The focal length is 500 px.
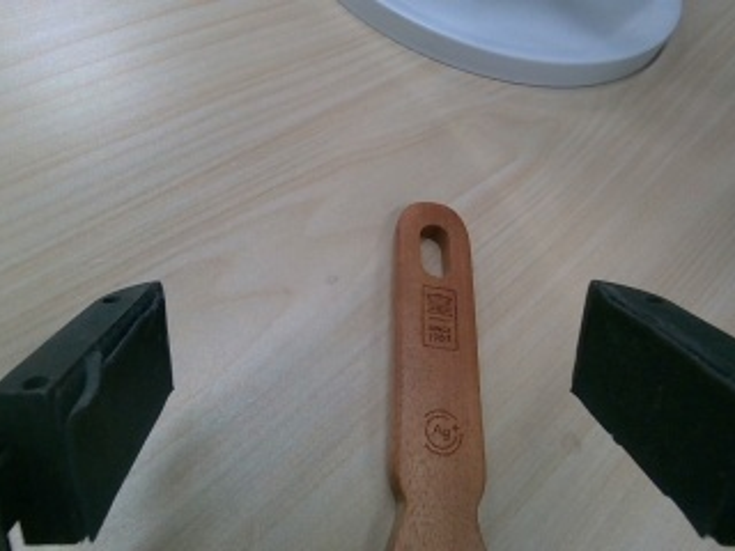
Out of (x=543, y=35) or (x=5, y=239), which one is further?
(x=543, y=35)

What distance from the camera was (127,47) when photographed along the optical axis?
0.19m

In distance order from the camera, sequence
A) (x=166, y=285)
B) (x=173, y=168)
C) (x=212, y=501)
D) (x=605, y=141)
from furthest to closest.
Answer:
1. (x=605, y=141)
2. (x=173, y=168)
3. (x=166, y=285)
4. (x=212, y=501)

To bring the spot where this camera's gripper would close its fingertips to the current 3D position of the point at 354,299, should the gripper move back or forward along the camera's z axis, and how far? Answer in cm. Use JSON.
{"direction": "forward", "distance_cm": 4.4}

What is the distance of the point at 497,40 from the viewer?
0.736ft

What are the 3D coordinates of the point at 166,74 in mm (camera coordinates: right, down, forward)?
(-78, -78, 186)

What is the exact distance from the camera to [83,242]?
146 millimetres

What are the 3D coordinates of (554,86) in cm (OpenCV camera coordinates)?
(8.4, -8.6, 23.4)

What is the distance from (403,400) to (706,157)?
191mm

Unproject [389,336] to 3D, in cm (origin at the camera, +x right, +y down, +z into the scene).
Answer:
(0.6, 1.9, 15.5)

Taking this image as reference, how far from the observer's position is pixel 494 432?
14.7cm

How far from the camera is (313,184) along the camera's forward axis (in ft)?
0.58

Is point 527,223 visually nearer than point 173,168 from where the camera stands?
No

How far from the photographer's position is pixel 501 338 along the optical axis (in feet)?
0.54

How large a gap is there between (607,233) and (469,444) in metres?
0.11

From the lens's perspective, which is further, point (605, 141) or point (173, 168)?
point (605, 141)

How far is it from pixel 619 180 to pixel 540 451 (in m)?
0.12

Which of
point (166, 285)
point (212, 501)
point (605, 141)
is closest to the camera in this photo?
point (212, 501)

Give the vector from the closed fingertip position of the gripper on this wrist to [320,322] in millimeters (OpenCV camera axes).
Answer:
(-14, 7, 38)

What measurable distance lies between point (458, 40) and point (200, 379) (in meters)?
0.18

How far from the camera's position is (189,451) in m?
0.12

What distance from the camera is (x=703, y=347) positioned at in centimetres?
7.3

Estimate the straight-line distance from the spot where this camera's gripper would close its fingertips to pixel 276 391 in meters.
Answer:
0.04

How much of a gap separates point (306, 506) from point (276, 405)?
0.03 m

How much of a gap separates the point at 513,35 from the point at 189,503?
0.23m

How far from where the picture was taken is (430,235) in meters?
0.17

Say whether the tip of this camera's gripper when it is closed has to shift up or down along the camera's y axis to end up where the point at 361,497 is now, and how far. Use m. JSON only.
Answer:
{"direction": "down", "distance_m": 0.050}
